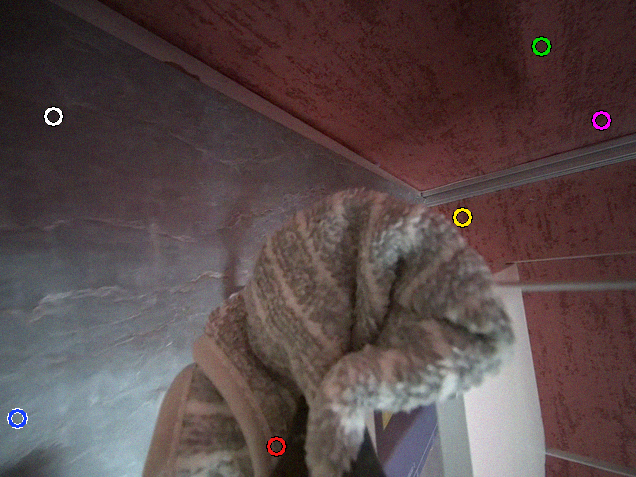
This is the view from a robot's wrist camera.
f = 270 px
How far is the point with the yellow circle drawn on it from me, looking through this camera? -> Roughly 63.3 cm from the viewpoint.
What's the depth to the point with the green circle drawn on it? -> 25.3 cm from the camera.
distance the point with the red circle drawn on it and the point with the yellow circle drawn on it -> Close to 67.7 cm.
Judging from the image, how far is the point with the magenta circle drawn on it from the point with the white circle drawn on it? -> Estimated: 63.5 cm.
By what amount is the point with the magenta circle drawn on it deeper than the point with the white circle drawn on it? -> About 22.9 cm further away.
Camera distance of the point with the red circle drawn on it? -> It's roughly 6.9 cm from the lens.
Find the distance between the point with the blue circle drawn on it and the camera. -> It's 13.5 cm away.
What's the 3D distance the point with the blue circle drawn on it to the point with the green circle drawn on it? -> About 46.2 cm, straight-line.
